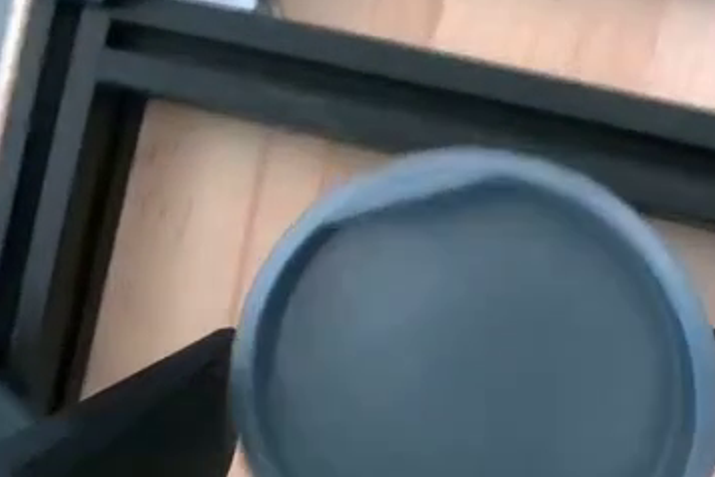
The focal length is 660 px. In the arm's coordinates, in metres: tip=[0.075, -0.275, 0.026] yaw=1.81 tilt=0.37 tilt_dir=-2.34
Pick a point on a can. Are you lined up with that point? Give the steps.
Can: at (477, 363)
Going straight down, the gripper lands at: (480, 352)
Offset right in the picture: about 0.001 m
Offset up in the picture: about 0.000 m
Picture right, in the arm's axes = (cos(yaw), sin(yaw)) = (cos(1.81), sin(1.81)) = (-0.237, 0.972)
Picture up, in the arm's axes = (-sin(yaw), cos(yaw)) = (-0.972, -0.237)
Move = offset right * picture right + offset up * picture up = 0.001 * (-0.237, 0.972) + 0.000 * (-0.972, -0.237) = (0.000, 0.001) m
New position = tip + move = (0.075, -0.275) + (0.000, 0.001) = (0.075, -0.274) m
Distance to move = sqrt(0.000^2 + 0.001^2) = 0.001 m
Lined up (within 0.02 m)? 0.001 < 0.02, so yes
